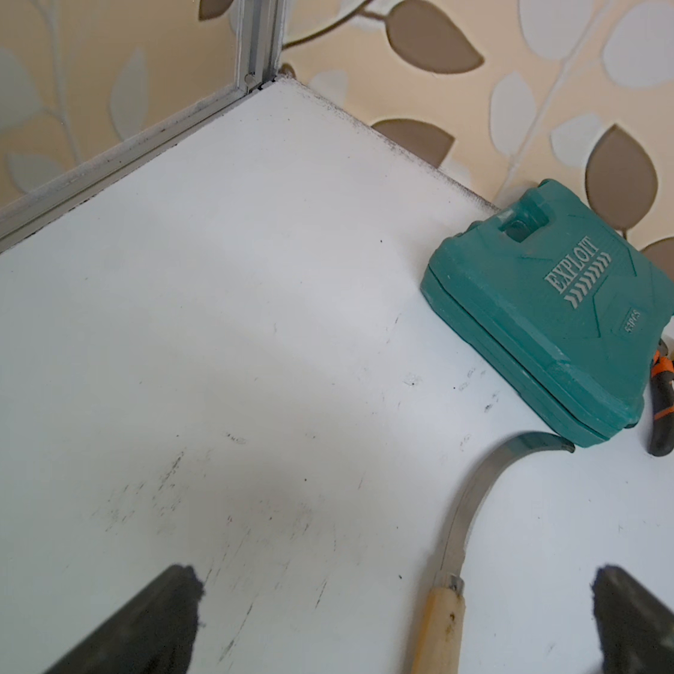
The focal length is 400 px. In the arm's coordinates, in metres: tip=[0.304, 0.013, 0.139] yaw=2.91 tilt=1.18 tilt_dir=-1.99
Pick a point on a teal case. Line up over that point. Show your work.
Teal case: pixel (563, 306)
Going straight down, the gripper lands at: (285, 643)
Error right in the picture ≈ 0.175 m
Error up in the picture ≈ 0.212 m
Picture right, in the arm's axes = (cos(yaw), sin(yaw)) = (cos(2.91), sin(2.91)) = (-0.973, 0.230)
Picture up, in the arm's axes = (-sin(yaw), cos(yaw)) = (-0.230, -0.973)
Move = error right × picture right + error up × picture up = 0.175 × (-0.973, 0.230) + 0.212 × (-0.230, -0.973) = (-0.219, -0.166) m
Goal = tip + move = (0.304, 0.013) + (-0.219, -0.166) = (0.085, -0.153) m
Length of the move = √((-0.219)² + (-0.166)²) = 0.275 m
Lined up to begin with (within 0.02 m)? 0.275 ≥ 0.02, so no
